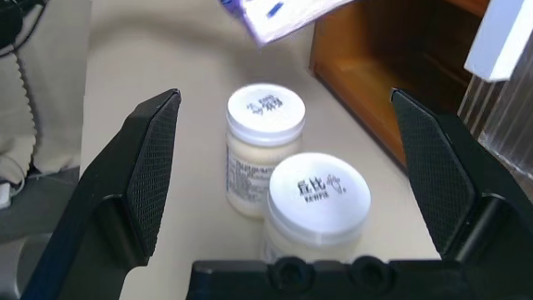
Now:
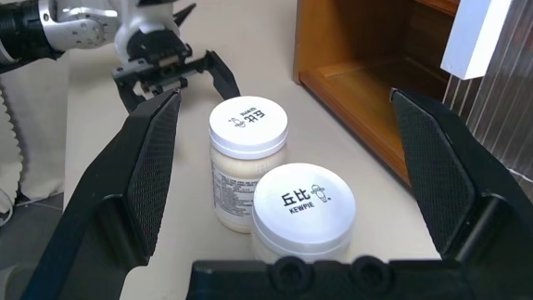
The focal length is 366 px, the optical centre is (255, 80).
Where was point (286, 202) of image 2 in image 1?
[302, 191]
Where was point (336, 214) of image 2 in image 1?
[350, 204]
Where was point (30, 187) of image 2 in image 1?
[42, 160]
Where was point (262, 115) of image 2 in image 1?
[280, 104]
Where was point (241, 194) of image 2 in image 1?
[254, 180]
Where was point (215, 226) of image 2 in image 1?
[226, 209]
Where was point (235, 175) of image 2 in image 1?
[250, 161]
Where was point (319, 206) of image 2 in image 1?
[334, 196]
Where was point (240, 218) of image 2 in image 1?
[252, 204]
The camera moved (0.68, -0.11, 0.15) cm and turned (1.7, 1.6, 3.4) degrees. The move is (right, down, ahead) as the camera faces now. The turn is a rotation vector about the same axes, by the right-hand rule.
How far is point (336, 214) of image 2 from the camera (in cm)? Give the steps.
Match in image 1: (350, 204)
Lens distortion: small
Without the rotation = (350, 204) rotated by (-1.7, -1.6, -3.4) degrees = (348, 210)
Shift in x = 348 - 336 = 12 px
Pixels from centre = 348 - 255 = 93 px
Depth = (focal length * move right - pixels from centre * move ahead) / shift = (366 * 0.68 - 93 * 0.15) / 12 = (248.88 - 13.95) / 12 = 234.93 / 12 = 19.6 cm
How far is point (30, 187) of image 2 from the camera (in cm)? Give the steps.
Match in image 1: (42, 160)
Lens distortion: small
Without the rotation = (42, 160) rotated by (-1.7, -1.6, -3.4) degrees = (32, 186)
Shift in x = 32 - 30 = 2 px, too small to triangulate
Depth by eye: about 125.8 cm
